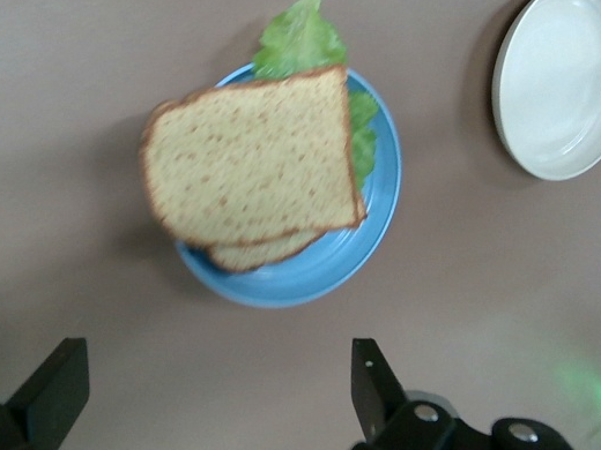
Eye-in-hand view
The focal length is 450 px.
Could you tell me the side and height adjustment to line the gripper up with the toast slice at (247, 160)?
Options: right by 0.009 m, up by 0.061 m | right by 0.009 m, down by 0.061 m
right by 0.009 m, up by 0.061 m
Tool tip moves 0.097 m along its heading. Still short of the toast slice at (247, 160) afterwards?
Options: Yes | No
Yes
